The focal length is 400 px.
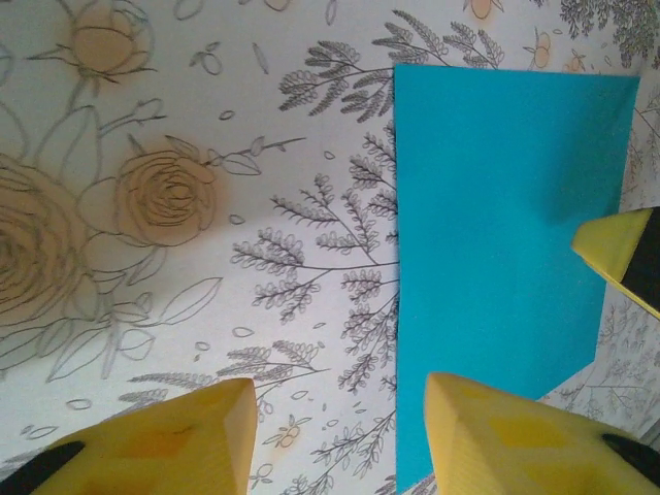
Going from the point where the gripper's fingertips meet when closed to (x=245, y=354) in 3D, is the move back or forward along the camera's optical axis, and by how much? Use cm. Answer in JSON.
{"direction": "forward", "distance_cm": 3.9}

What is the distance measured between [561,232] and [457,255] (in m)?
0.088

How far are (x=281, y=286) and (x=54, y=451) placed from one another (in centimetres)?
7.9

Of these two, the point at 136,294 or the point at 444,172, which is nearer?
the point at 136,294

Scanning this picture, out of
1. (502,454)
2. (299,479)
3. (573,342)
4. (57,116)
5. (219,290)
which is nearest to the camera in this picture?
(502,454)

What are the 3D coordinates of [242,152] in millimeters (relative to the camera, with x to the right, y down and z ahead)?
(-27, -28, 118)

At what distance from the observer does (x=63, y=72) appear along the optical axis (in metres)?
0.091

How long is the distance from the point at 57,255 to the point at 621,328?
36.8 centimetres

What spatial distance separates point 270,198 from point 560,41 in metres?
0.165

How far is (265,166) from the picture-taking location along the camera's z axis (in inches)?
4.83

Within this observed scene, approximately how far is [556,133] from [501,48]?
0.198 feet

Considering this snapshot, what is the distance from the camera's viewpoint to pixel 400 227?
0.158 meters

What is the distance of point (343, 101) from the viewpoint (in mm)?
132

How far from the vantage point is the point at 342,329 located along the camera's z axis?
0.154m

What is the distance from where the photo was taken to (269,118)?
12.0 cm

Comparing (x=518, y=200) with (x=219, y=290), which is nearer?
(x=219, y=290)

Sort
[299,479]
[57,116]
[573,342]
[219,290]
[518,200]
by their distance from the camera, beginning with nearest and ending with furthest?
[57,116] → [219,290] → [299,479] → [518,200] → [573,342]

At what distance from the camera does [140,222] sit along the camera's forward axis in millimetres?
107

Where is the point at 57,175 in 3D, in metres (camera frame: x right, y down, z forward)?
(-0.066, -0.017, 0.094)

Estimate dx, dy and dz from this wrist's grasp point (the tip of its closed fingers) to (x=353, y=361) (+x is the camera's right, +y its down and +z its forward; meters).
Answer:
(0.006, 0.011, 0.067)

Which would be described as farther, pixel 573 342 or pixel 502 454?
pixel 573 342

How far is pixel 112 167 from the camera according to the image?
0.329ft

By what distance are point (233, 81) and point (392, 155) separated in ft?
0.206

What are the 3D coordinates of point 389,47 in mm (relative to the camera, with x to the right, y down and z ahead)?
(19, -69, 138)

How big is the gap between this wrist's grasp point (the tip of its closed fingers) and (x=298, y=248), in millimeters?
55

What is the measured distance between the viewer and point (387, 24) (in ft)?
0.443

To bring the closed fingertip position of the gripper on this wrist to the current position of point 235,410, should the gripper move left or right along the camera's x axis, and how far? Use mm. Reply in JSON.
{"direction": "left", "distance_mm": 21}
